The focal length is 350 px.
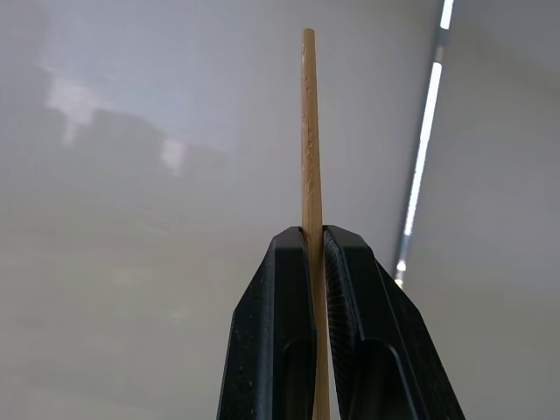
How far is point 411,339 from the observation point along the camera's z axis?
61 millimetres

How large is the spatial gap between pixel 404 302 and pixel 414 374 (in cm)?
1.5

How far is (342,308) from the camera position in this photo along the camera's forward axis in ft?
0.225

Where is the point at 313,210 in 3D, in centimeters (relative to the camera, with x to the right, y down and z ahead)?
(1.0, 0.0, 10.0)

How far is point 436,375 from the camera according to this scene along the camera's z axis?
2.27 inches

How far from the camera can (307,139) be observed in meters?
0.107

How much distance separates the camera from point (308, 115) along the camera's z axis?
10.9cm

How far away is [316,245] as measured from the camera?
0.096 m

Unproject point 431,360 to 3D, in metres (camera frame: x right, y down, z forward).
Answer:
(0.027, 0.026, 0.060)

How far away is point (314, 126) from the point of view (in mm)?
108

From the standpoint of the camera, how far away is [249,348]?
0.196ft

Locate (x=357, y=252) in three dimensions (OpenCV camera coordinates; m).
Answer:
(0.017, 0.009, 0.077)

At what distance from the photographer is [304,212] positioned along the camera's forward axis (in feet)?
0.331
